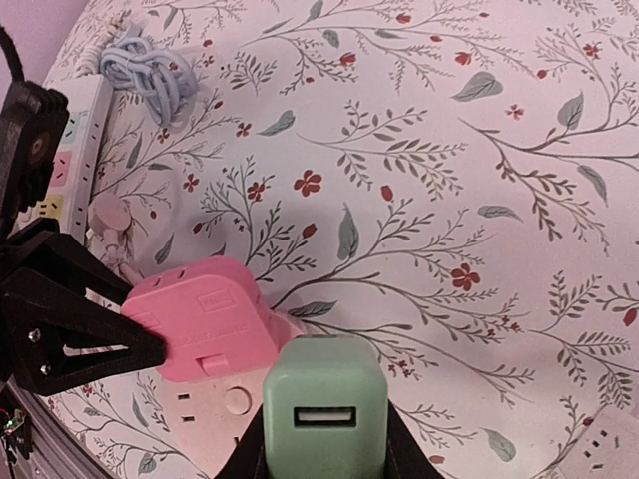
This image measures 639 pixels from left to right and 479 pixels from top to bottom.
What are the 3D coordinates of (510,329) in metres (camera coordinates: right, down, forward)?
(0.096, 0.047, 0.150)

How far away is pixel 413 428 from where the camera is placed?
0.513 ft

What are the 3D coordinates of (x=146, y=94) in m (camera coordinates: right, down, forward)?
(-0.142, -0.116, 0.235)

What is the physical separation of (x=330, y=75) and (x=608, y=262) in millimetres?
206

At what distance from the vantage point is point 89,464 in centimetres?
22.9

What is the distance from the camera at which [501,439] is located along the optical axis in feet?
0.457

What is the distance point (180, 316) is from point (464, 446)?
0.155 metres

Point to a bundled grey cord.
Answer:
(151,65)

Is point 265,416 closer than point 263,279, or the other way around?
point 265,416

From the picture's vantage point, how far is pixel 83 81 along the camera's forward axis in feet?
0.856

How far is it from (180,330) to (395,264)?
11.2 centimetres

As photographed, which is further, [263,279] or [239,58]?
[239,58]

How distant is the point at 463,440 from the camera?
146mm

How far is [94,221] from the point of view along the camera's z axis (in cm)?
22.0

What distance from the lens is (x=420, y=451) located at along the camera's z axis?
0.205 feet

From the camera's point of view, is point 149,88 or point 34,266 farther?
point 149,88

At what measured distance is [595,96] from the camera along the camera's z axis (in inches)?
5.95

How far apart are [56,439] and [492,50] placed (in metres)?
0.536

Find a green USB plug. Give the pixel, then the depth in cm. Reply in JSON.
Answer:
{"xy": [324, 404], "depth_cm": 6.1}
